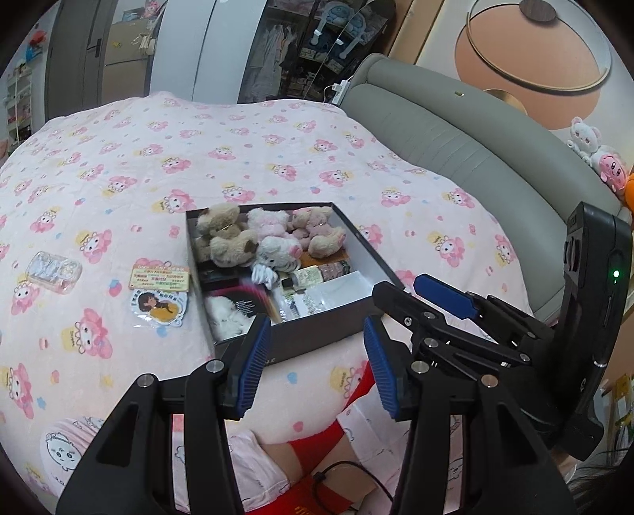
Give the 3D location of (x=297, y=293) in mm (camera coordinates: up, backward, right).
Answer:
(-58, -390, -30)

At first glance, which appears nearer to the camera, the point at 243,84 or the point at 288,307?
the point at 288,307

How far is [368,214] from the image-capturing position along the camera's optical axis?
23.04 inches

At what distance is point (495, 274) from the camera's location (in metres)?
0.45

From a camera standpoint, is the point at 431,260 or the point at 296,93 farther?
the point at 296,93

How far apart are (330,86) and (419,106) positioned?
0.62 m

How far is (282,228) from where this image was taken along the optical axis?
38.0 centimetres

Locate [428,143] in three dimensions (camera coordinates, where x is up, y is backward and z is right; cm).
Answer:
(44.9, -80.3, 44.0)

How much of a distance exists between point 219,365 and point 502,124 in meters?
0.97

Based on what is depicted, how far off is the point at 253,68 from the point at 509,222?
2.03m

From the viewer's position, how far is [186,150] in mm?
604

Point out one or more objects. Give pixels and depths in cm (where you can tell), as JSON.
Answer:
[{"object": "clear plastic case", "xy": [54, 267]}, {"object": "character tag", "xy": [158, 303], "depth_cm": 31.5}]

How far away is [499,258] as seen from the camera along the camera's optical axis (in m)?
0.47

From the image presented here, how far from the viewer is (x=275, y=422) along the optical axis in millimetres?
287

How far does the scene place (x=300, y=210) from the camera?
434 millimetres

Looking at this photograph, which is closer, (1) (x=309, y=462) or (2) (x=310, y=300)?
(1) (x=309, y=462)

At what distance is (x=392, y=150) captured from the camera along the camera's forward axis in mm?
943

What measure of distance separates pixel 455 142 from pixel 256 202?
737 mm
